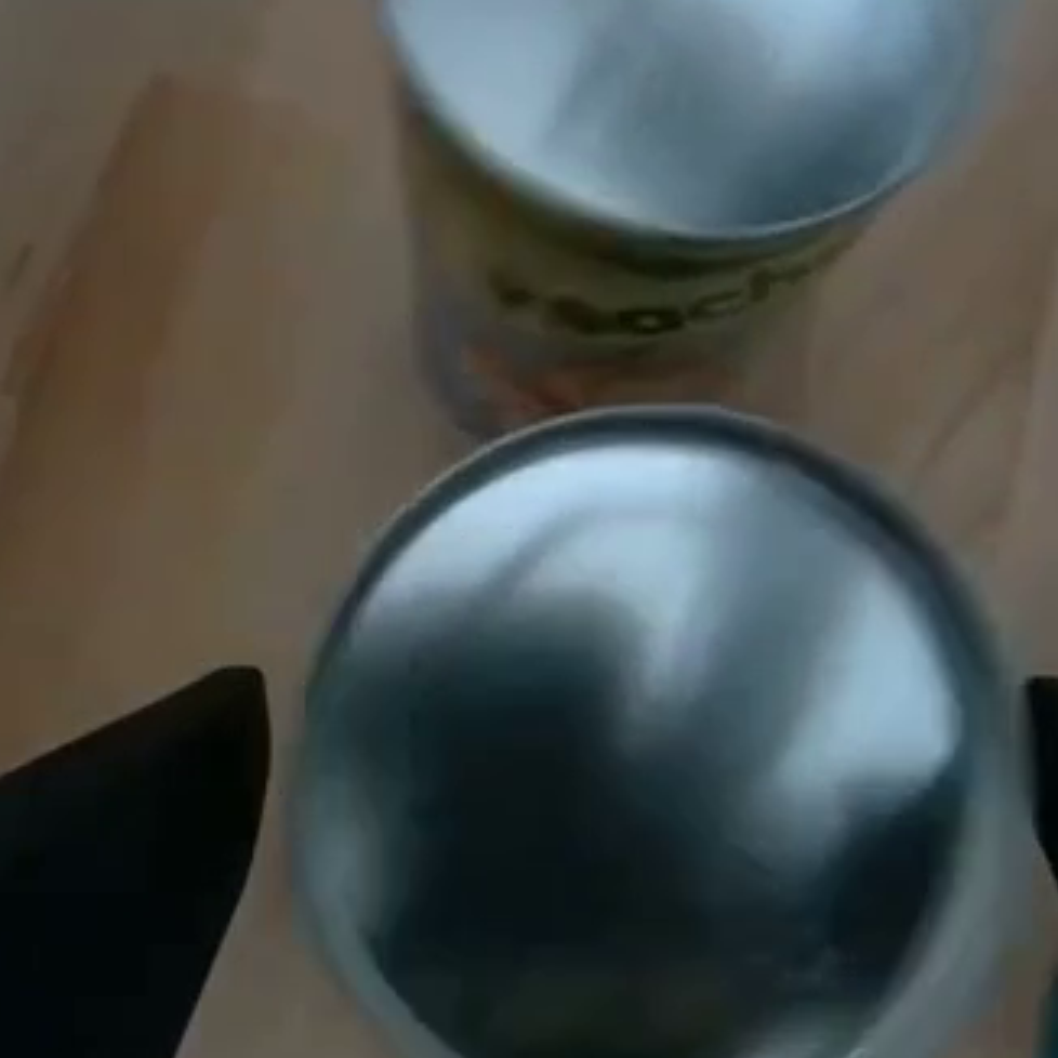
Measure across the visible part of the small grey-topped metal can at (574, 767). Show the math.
Actual span ≈ 6.7 cm
Edges: (296, 767), (1023, 767)
Span in the image = 1023 - 296 = 727 px
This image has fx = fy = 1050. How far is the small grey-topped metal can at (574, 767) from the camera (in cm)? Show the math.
Depth = focal length × actual span / span in the image = 1050 × 6.7 / 727 = 9.7 cm
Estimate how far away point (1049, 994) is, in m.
0.188
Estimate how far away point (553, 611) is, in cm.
9.5
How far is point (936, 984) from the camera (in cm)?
9.5
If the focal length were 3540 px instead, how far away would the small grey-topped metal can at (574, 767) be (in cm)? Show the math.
Depth = focal length × actual span / span in the image = 3540 × 6.7 / 727 = 32.6 cm
